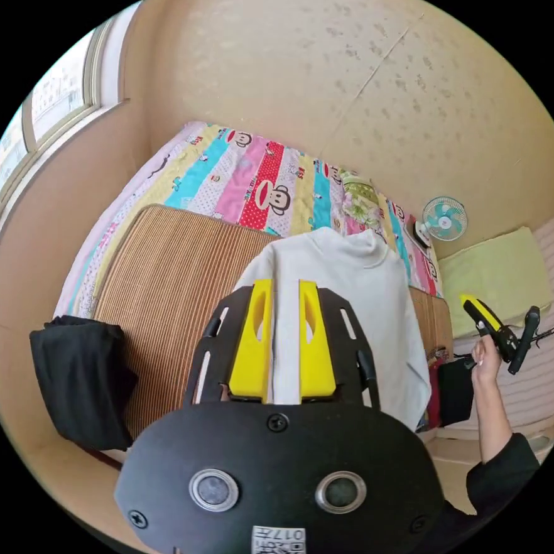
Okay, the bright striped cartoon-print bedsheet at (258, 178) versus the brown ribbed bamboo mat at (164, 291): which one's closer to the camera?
the brown ribbed bamboo mat

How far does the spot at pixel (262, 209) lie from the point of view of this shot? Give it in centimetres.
73.8 cm

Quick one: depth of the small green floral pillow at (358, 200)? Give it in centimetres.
94.7 cm

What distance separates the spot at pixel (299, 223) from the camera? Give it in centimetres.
77.2 cm

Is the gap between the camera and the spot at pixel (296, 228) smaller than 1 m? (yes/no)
yes

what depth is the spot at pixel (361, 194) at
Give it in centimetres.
95.6 cm

